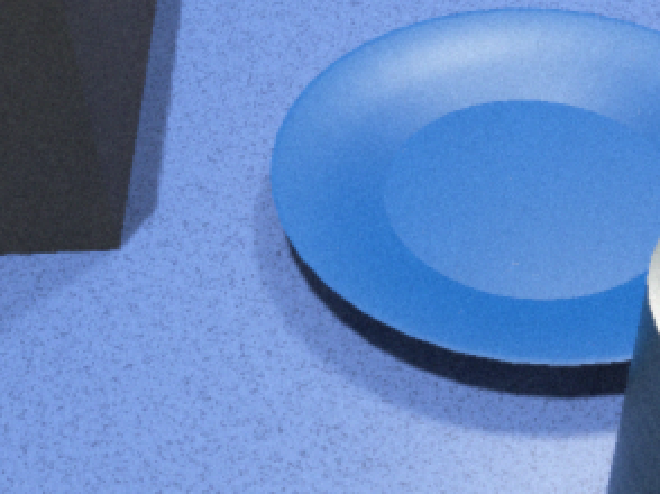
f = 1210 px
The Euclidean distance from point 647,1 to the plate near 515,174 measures 13.1 cm.
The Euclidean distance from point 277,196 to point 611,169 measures 12.2 cm.
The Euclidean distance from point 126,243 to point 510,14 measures 18.0 cm.
